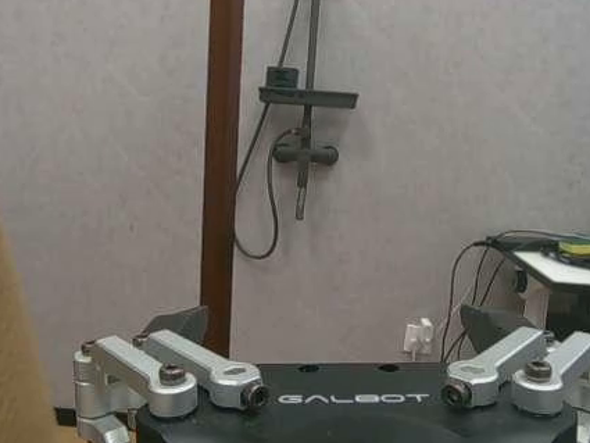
How far away does the rack post at pixel <225, 100> sit from the point where this was shot?

Its depth is about 0.81 m.

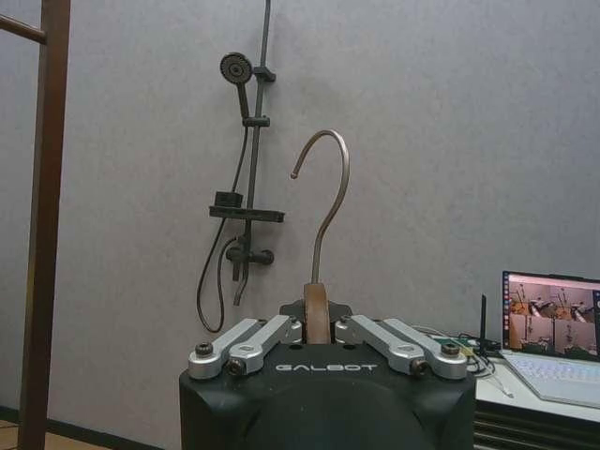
How far away does the spot at <262, 247> sit from the point where this was shot?

Its depth is about 1.49 m.

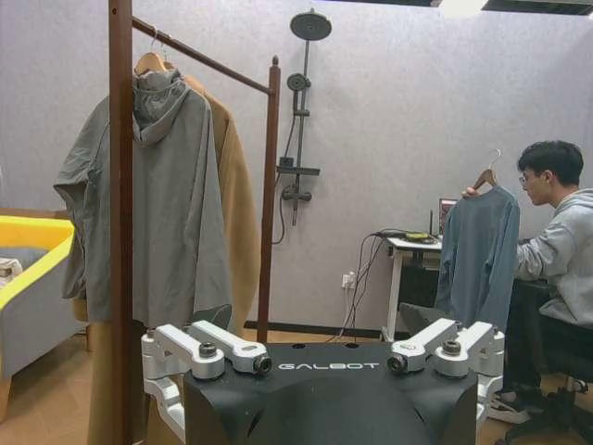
How far away does the shirt at pixel <479, 255> sit from the point where this was shot?

Its depth is about 1.38 m.

